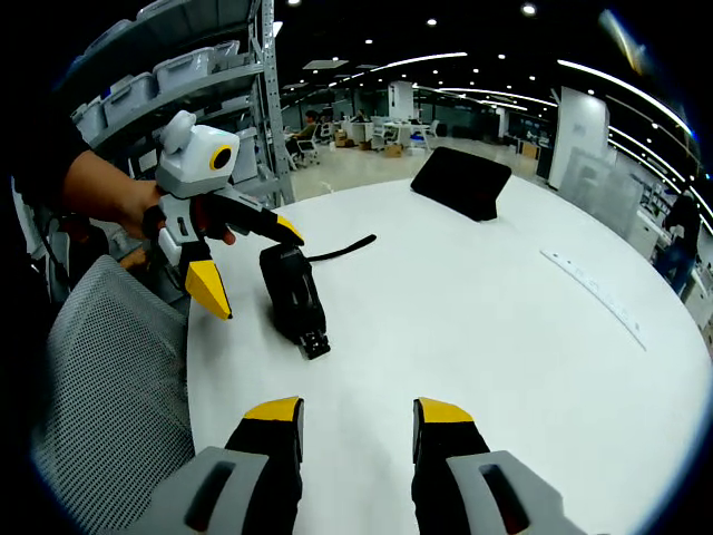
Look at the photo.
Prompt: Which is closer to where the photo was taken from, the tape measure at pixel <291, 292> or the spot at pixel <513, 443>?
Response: the spot at pixel <513, 443>

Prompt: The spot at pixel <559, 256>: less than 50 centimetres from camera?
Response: yes

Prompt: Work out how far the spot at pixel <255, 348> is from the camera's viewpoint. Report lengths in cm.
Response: 22.9 centimetres

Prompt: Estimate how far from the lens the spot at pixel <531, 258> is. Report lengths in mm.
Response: 309 millimetres

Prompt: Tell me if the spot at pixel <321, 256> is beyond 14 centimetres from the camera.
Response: yes

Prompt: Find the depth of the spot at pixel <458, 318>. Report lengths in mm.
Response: 240 millimetres

